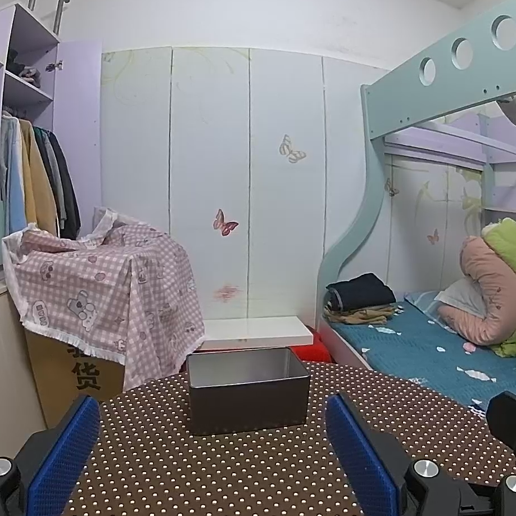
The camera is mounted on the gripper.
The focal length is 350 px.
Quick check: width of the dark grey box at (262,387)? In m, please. 0.142 meters.
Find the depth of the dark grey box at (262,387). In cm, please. 39.0 centimeters.
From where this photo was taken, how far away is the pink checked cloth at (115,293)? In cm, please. 99.8 centimeters.
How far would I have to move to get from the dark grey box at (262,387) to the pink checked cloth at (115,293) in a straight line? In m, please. 0.713 meters.
